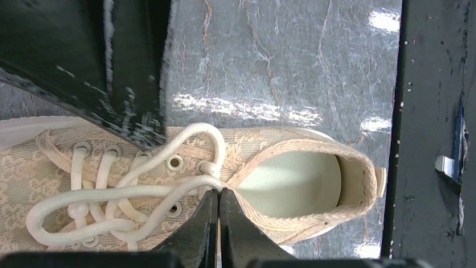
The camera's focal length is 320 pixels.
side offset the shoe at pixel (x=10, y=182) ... left 0.107 m
